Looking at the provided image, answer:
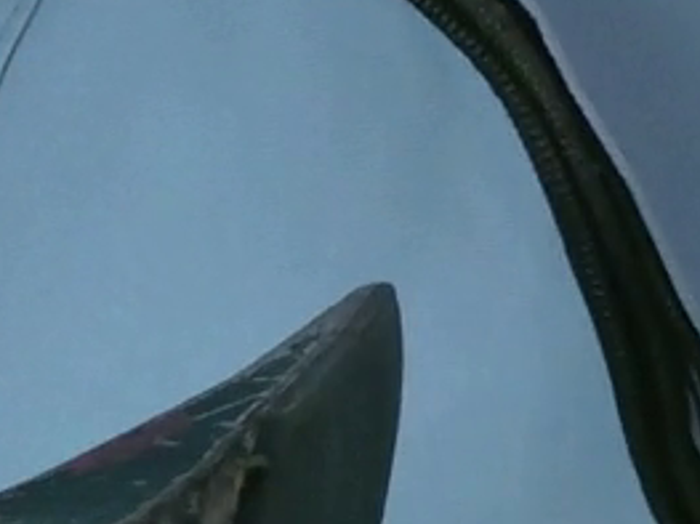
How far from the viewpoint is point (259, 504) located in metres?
0.10

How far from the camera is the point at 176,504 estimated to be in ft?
0.28

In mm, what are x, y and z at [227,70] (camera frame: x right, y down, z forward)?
(-26, -42, 264)

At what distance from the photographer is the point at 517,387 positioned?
0.820 ft

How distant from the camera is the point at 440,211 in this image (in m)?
0.25

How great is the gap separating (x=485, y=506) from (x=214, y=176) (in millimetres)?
93

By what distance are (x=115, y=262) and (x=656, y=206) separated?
13.7cm

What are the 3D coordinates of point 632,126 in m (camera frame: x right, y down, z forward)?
(0.045, -0.022, 0.181)

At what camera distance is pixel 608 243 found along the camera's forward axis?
18.3cm

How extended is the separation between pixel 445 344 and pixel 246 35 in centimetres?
8.0

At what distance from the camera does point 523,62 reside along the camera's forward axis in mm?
173

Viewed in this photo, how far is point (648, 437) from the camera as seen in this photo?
193 millimetres

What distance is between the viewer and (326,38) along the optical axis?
256 millimetres

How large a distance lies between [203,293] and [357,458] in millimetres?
150

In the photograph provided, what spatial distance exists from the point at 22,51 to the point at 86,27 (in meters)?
0.02

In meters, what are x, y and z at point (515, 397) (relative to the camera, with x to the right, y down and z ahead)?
(0.036, 0.029, 0.250)

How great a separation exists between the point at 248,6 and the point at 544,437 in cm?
11.3

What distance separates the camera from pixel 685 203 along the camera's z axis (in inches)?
7.32
